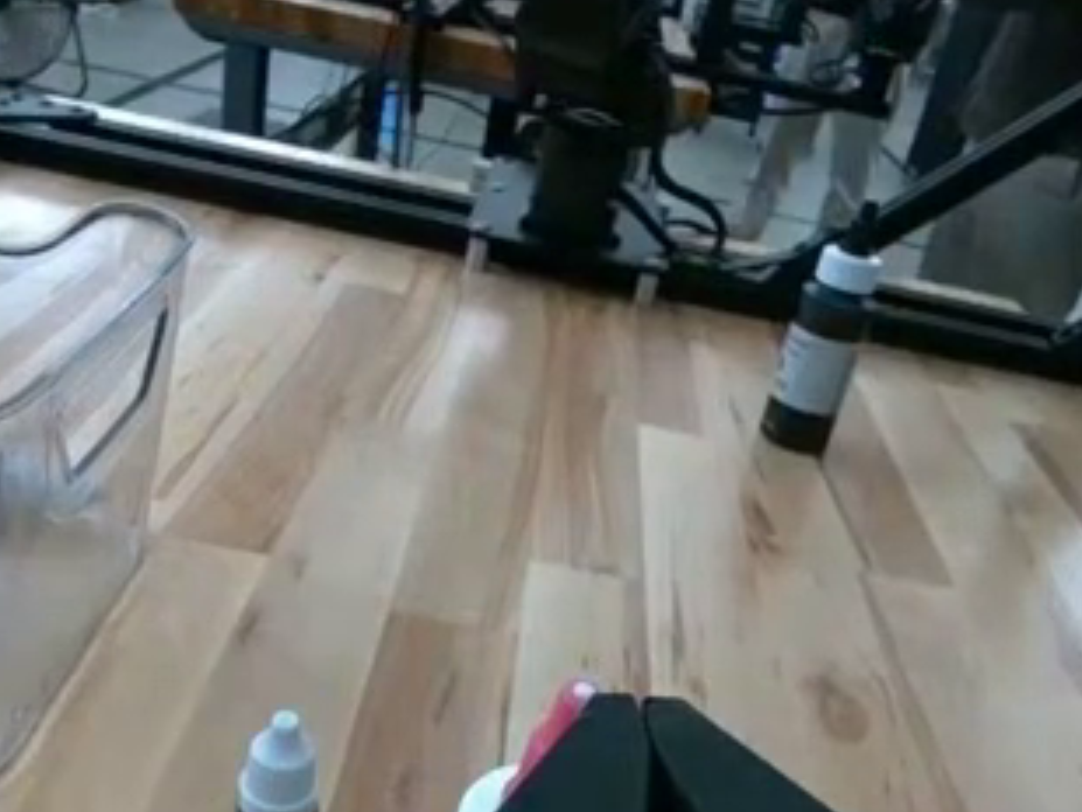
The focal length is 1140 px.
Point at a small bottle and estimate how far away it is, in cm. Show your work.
Position in the image: (817, 351)
Edge pixels: (789, 449), (850, 252)
Span in pixels = sqrt((850 - 789)^2 + (449 - 252)^2) = 206 px
Physical span ≈ 9.7 cm
Depth = focal length * physical span / span in pixels = 1140 * 9.7 / 206 = 53.7 cm
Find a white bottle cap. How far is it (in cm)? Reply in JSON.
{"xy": [281, 754], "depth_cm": 25.4}
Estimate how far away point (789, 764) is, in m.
0.35
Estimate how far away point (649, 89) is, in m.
0.66
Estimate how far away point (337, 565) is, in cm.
39.6
